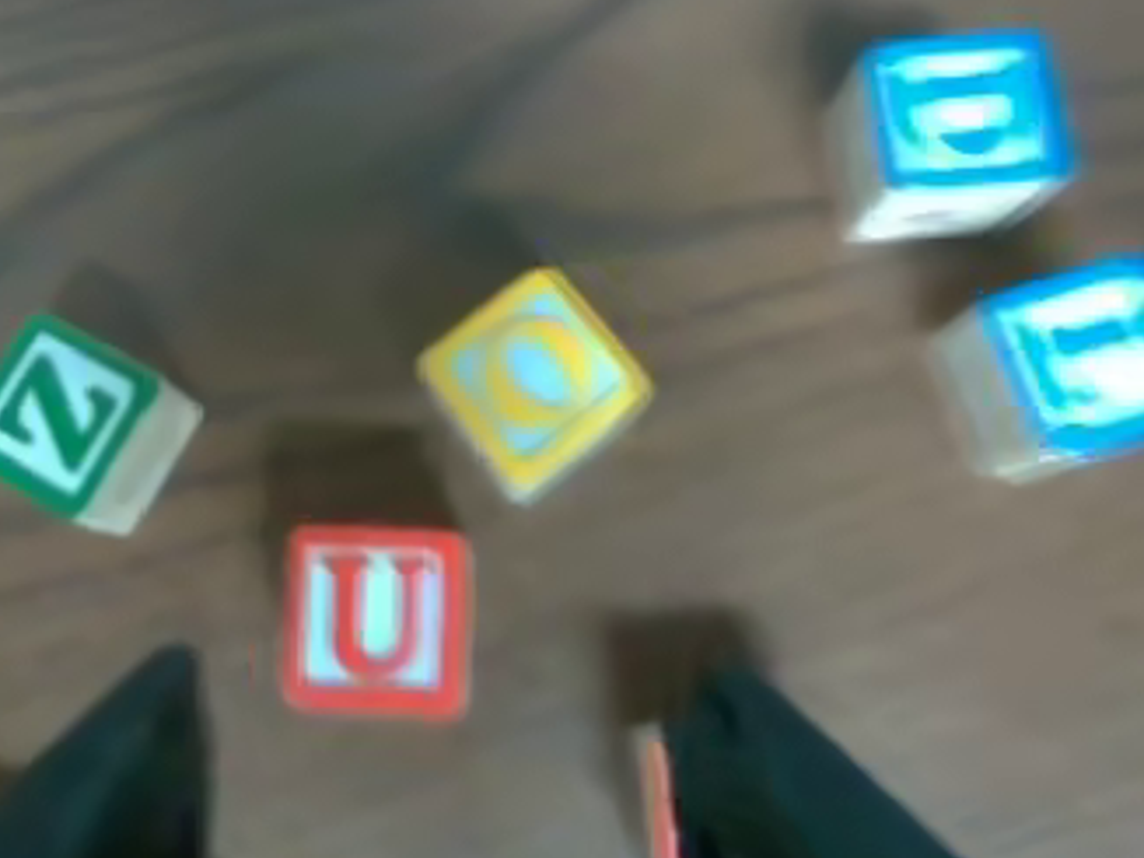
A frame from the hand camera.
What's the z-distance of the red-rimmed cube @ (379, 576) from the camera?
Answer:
0.193 metres
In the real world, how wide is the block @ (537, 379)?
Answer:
0.032 metres
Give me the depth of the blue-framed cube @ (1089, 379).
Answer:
0.194 metres
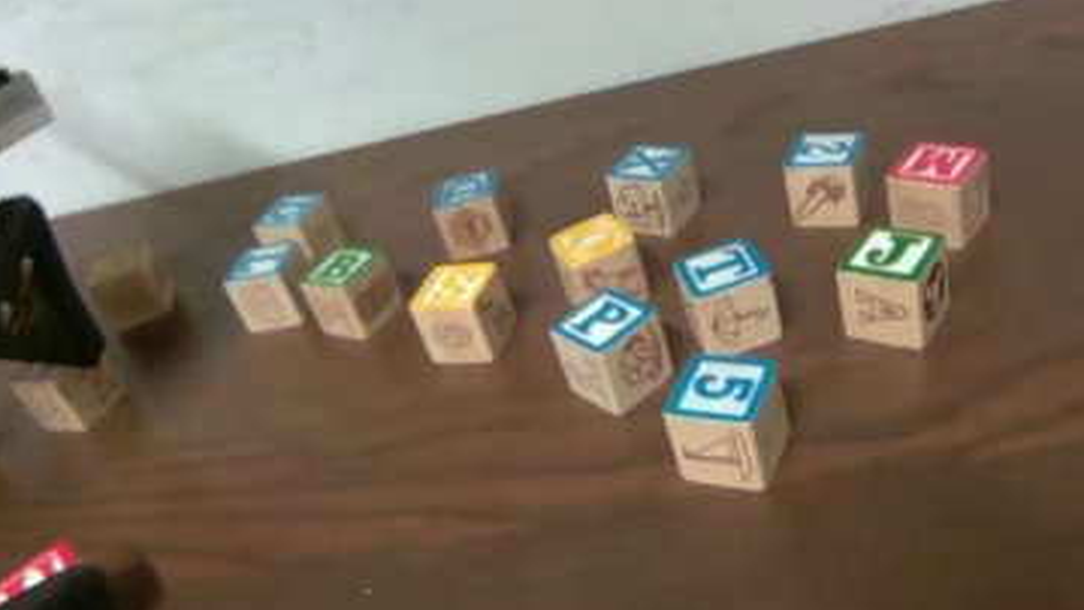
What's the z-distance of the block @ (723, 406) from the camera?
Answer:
0.302 metres
